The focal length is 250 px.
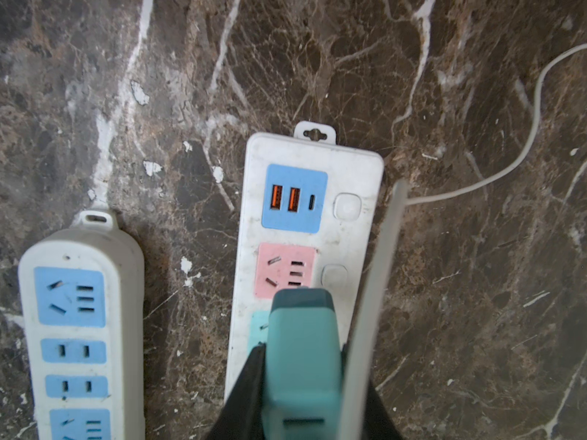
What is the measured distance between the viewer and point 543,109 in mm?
168

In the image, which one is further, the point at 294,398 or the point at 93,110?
the point at 93,110

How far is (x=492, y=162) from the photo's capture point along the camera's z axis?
0.574 ft

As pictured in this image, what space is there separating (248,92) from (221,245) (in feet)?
0.308

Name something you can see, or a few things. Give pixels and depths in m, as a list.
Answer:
- multicoloured power strip [352,171]: 0.137 m
- teal plug [301,332]: 0.090 m

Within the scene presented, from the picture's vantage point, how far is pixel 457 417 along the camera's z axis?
0.238 meters

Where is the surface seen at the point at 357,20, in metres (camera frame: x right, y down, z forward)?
(0.039, -0.112, 0.145)

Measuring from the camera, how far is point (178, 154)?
0.509 feet

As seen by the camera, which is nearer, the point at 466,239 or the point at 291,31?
the point at 291,31

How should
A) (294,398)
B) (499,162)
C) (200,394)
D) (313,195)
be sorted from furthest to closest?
(200,394)
(499,162)
(313,195)
(294,398)

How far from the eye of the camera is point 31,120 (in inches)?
5.69

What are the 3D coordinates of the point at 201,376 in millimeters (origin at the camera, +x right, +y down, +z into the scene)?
(-72, 114, 197)

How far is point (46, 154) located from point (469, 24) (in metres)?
0.268

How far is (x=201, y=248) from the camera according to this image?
172 millimetres

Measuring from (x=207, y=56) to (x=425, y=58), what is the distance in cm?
13.5

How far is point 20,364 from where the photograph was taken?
0.181m

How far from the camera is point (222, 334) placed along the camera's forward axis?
0.622 feet

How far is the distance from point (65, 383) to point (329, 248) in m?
0.177
